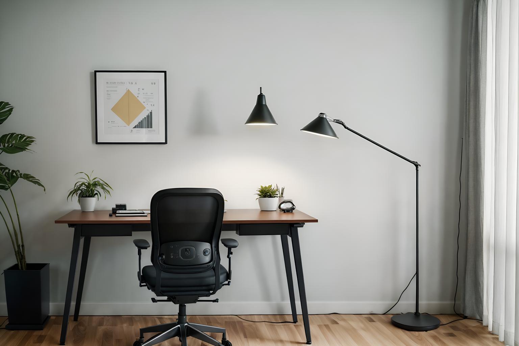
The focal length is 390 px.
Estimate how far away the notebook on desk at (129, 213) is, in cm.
270.9
